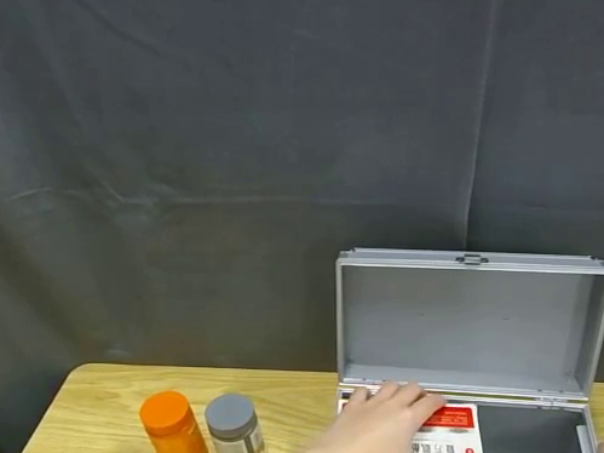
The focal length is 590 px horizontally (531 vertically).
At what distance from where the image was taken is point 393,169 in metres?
0.566

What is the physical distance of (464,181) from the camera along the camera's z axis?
1.805 feet

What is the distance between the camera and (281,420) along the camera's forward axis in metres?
0.707

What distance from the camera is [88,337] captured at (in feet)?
2.625

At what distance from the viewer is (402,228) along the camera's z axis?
59.9cm

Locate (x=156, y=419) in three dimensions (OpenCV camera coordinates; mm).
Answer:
(-153, 227, 614)

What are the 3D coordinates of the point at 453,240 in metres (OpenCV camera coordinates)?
(0.152, 0.016, 0.588)

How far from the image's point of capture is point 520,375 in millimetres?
591

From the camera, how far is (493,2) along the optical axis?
46.1 cm

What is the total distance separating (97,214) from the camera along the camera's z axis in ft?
2.226

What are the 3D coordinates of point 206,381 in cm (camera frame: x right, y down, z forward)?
(-12.8, 23.1, 78.3)

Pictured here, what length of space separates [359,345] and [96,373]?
40.3 cm

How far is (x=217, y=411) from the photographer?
0.618 meters

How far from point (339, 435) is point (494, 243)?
0.301m
